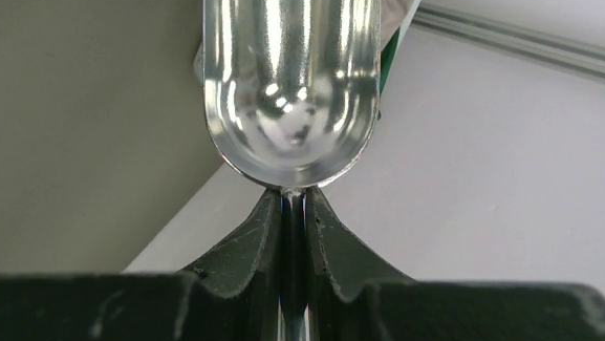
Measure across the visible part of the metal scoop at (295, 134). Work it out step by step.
Physical size ≈ 4.5 cm
Opposite edges: (211, 133), (369, 135)
Apparent size = √((369 − 211)² + (135 − 133)²) = 158 px
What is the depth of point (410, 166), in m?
0.535
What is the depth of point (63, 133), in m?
0.402
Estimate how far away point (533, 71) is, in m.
0.558
